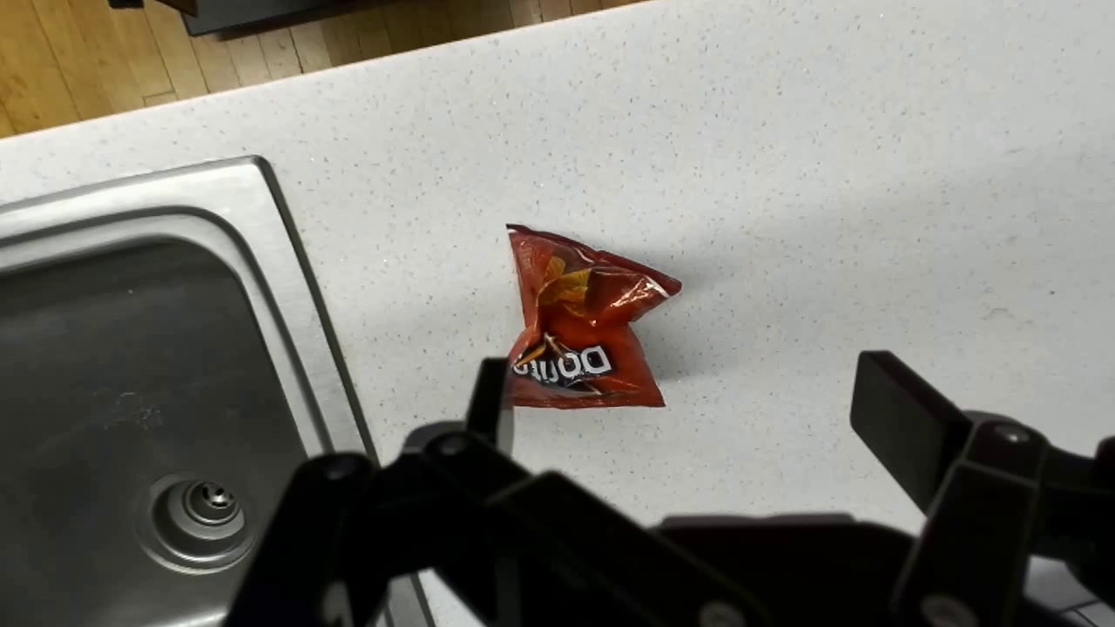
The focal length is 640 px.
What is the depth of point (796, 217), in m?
0.488
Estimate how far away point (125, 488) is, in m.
0.608
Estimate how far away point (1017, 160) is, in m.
0.499
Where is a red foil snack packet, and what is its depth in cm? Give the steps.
Location: (590, 290)
Edge pixels: (594, 250), (597, 407)
Span in the image = √((597 - 594)² + (407 - 250)²) = 157 px
Real span ≈ 10.5 cm
Depth = focal length × real span / span in the image = 640 × 10.5 / 157 = 42.8 cm
